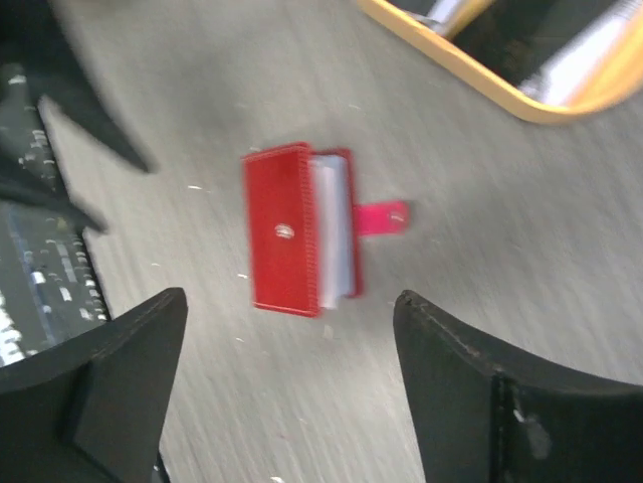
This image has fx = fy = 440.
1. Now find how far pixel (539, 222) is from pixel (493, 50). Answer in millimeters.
107
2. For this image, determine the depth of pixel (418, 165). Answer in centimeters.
29.2
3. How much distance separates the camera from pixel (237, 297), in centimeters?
33.0
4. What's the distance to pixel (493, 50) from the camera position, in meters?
0.266
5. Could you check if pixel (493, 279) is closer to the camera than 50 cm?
Yes
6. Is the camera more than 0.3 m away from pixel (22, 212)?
Yes
